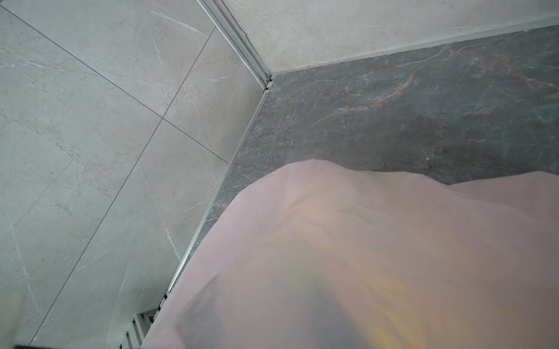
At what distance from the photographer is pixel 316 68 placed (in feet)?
1.563

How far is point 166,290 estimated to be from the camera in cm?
55.2

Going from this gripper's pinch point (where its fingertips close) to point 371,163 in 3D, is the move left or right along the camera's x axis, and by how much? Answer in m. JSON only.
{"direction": "right", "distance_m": 0.164}

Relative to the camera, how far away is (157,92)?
0.447 meters

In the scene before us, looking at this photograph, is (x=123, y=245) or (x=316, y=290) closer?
(x=316, y=290)

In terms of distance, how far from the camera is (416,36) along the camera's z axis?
13.42 inches

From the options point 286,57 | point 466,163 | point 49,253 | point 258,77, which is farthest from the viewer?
point 258,77

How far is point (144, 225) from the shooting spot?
1.584ft

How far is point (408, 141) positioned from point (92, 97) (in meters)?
0.558

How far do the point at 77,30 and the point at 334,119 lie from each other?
0.488 meters

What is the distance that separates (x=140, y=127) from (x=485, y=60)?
0.611 meters

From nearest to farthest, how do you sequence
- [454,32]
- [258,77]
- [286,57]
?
1. [454,32]
2. [286,57]
3. [258,77]

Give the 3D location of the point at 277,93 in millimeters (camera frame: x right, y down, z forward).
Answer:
(27, -204, 529)

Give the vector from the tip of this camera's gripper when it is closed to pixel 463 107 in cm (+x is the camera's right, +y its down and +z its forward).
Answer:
(26.6, -13.4, 16.9)

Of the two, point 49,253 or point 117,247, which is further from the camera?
point 117,247

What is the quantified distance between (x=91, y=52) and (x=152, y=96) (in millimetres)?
114

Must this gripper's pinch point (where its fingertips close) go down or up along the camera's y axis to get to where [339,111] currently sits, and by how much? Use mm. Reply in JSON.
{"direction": "up", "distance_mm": 165}

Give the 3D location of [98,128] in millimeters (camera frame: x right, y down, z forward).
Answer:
(-336, -85, 390)

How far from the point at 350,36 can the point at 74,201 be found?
0.636 meters

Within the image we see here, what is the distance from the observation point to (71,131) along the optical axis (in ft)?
1.195

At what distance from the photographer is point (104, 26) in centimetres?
36.9

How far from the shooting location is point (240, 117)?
61.6cm

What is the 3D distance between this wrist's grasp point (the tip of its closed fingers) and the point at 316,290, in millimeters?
121

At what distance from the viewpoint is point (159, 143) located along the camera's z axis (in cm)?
47.1

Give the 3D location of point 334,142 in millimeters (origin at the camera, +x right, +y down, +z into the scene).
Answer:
(124, -56, 363)

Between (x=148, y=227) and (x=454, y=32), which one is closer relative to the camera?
(x=454, y=32)

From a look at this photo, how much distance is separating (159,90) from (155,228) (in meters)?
0.317
